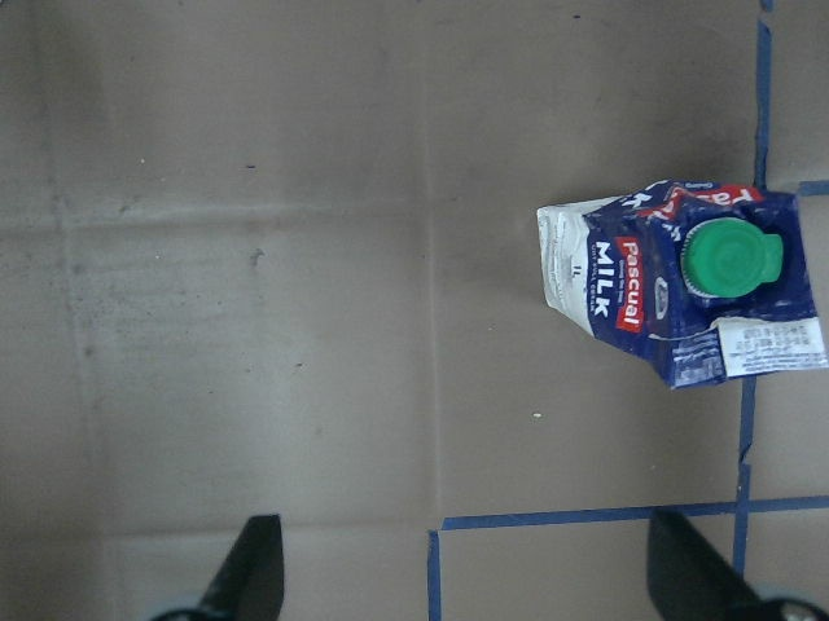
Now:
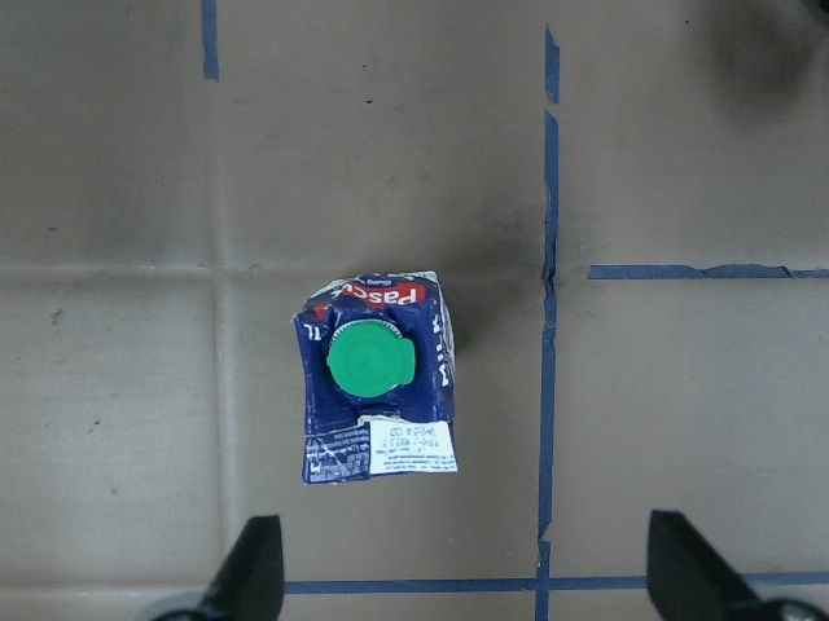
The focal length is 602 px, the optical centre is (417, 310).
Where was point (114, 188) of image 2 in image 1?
[313, 120]
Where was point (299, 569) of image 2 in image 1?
[505, 501]
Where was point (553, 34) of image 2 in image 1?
out of view
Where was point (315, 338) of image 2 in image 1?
[675, 238]
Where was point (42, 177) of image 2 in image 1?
[237, 112]
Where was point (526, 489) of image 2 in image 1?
[730, 413]
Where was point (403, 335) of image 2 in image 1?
[767, 231]
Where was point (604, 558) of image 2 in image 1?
[805, 478]
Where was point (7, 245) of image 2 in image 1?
[203, 185]
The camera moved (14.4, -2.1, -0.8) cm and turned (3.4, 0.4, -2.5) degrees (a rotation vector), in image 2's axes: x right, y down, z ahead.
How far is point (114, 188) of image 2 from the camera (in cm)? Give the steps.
Match in image 1: (313, 120)
Lens distortion: small
Corrected for the turn = (313, 120) rotated by (-3.4, -0.4, 2.5) degrees = (318, 154)
Shift in x = 318 - 114 = 204 px
Pixels from centre = 318 - 417 = -99 px
Depth = (focal length · move right - pixels from centre · move ahead) / shift = (602 · 14.4 - (-99) · (-0.8)) / 204 = (8668.8 - 79.2) / 204 = 8589.6 / 204 = 42.1 cm
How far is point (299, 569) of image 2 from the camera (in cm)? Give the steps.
Match in image 1: (505, 501)
Lens distortion: small
Corrected for the turn = (505, 501) rotated by (-3.4, -0.4, 2.5) degrees = (493, 545)
Shift in x = 493 - 299 = 194 px
Pixels from centre = 493 - 417 = 76 px
Depth = (focal length · move right - pixels from centre · move ahead) / shift = (602 · 14.4 - 76 · (-0.8)) / 194 = (8668.8 - (-60.8)) / 194 = 8729.6 / 194 = 45.0 cm
